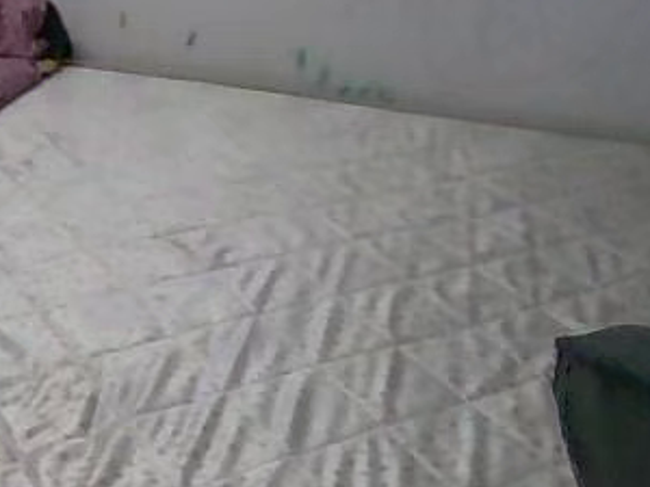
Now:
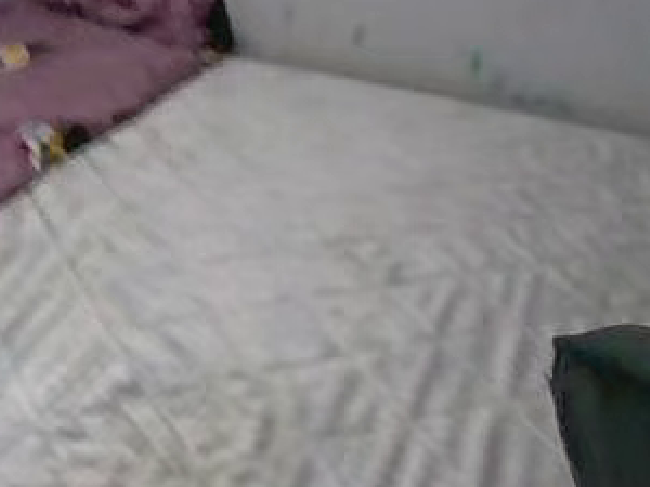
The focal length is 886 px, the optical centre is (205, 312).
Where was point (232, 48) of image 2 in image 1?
[70, 57]
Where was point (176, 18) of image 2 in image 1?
[11, 30]
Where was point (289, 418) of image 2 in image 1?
[112, 398]
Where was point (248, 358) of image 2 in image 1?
[75, 345]
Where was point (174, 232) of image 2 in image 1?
[7, 235]
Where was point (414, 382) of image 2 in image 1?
[233, 354]
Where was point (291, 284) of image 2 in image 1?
[120, 275]
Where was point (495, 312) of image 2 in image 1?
[310, 286]
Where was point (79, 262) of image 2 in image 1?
out of view
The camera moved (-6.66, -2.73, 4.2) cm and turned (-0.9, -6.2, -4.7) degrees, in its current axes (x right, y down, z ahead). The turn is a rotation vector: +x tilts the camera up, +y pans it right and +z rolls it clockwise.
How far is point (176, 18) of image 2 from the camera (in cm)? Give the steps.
Same point in image 1: (11, 30)
Lens distortion: small
Corrected for the turn = (11, 30) rotated by (0.9, 6.2, 4.7) degrees = (133, 8)
Parallax in x = 133 - 176 = -43 px
Pixels from centre = 133 - 205 = -72 px
Depth = (focal length * move right - pixels from centre * move ahead) / parallax = (886 * (-6.66) - (-72) * 4.2) / (-43) = (-5900.76 - (-302.4)) / (-43) = -5598.36 / (-43) = 130.2 cm
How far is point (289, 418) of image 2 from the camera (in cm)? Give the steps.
Same point in image 1: (112, 398)
Lens distortion: small
Corrected for the turn = (112, 398) rotated by (0.9, 6.2, 4.7) degrees = (202, 380)
Parallax in x = 202 - 289 = -87 px
Pixels from centre = 202 - 205 = -3 px
Depth = (focal length * move right - pixels from centre * move ahead) / parallax = (886 * (-6.66) - (-3) * 4.2) / (-87) = (-5900.76 - (-12.6)) / (-87) = -5888.16 / (-87) = 67.7 cm
